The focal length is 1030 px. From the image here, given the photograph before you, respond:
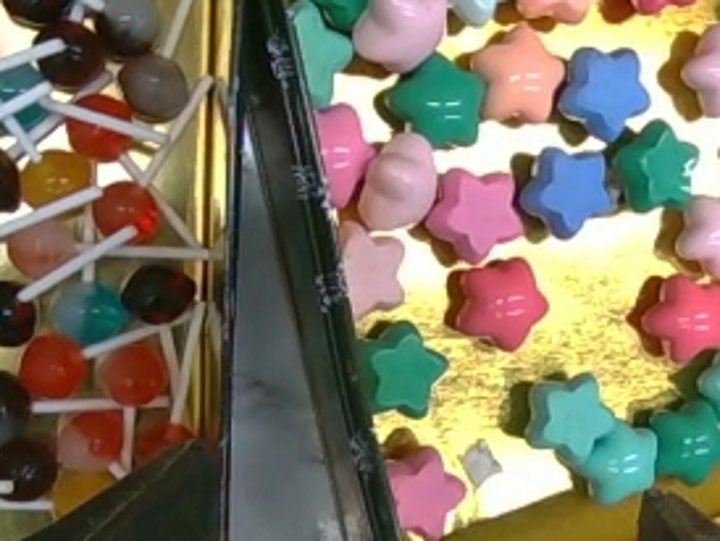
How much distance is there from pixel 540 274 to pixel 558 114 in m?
0.041

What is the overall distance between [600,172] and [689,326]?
0.165ft

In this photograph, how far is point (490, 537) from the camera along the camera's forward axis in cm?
26.8

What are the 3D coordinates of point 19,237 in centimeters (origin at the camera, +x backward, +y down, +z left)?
(-22.7, -0.6, 7.1)

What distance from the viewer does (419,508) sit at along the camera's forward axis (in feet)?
0.810

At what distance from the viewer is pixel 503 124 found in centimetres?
26.4

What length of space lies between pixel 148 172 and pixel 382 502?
0.089m

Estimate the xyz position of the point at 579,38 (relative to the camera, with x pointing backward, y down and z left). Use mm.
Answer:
(-270, -60, -57)

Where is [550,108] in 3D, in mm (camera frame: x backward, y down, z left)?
(-266, -41, -49)

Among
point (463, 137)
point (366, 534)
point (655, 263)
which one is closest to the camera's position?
point (366, 534)

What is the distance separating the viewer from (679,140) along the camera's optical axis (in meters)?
0.262

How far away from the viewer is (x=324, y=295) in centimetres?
21.3

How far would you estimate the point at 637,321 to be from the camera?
0.277m

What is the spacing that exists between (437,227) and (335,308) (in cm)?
4.9

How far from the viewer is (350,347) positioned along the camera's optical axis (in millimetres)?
208

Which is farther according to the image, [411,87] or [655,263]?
[655,263]

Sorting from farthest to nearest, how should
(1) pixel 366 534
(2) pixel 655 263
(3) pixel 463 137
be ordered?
(2) pixel 655 263, (3) pixel 463 137, (1) pixel 366 534

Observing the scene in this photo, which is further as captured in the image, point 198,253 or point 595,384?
point 595,384

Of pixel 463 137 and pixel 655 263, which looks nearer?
pixel 463 137

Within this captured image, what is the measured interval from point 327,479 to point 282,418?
0.020 metres

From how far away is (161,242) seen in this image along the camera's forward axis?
0.238m

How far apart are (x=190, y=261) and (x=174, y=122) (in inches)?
1.21

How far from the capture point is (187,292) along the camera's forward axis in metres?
0.236
